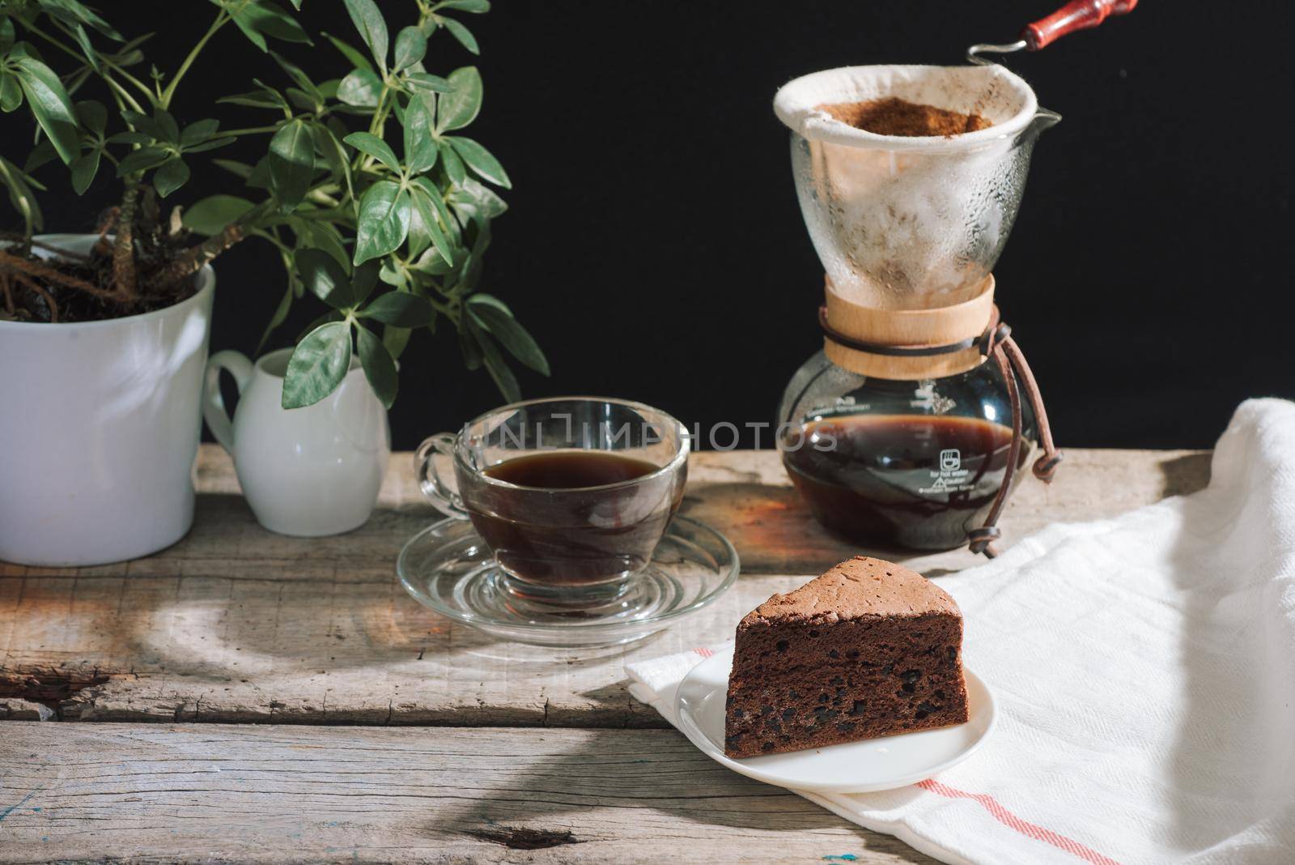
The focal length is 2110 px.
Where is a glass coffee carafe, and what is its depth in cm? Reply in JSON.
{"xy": [906, 307], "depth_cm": 90.6}
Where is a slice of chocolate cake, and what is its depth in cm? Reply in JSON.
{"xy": [846, 662], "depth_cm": 77.9}
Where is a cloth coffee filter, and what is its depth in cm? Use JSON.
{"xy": [910, 181], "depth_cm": 86.2}
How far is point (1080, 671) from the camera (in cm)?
83.0
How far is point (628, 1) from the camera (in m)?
1.103
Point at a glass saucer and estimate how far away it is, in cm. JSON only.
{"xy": [619, 620], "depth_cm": 85.9}
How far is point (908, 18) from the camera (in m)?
1.102
